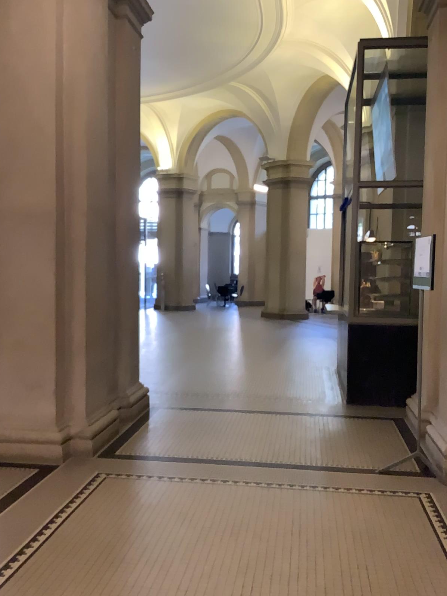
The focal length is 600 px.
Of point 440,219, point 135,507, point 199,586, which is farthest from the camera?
point 440,219

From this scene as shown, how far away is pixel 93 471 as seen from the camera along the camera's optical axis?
4.52 m

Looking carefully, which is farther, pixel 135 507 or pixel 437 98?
pixel 437 98

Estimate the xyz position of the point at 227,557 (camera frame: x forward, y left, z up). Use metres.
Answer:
(3.22, -0.02, -1.39)

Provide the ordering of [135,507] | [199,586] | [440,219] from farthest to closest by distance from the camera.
[440,219] > [135,507] > [199,586]

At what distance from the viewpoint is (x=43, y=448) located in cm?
473

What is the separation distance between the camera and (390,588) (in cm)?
293

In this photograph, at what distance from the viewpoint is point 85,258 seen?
16.3ft

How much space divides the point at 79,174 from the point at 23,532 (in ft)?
8.99

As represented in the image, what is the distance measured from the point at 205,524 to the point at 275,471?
3.43 feet

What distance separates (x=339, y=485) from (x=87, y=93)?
3.63 meters

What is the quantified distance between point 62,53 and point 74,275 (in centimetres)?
176

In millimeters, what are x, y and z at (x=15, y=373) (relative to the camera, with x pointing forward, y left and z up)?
(4824, 1668, -602)

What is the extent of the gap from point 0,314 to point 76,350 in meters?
0.66

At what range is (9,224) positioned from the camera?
4.74 metres

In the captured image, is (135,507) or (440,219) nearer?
(135,507)

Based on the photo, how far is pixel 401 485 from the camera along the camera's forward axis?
432cm

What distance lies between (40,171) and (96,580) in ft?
10.3

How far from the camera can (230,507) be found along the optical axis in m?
3.89

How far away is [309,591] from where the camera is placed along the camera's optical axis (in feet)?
9.49

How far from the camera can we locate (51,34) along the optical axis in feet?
15.5

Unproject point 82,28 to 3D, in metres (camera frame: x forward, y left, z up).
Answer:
(4.81, 1.13, 2.15)
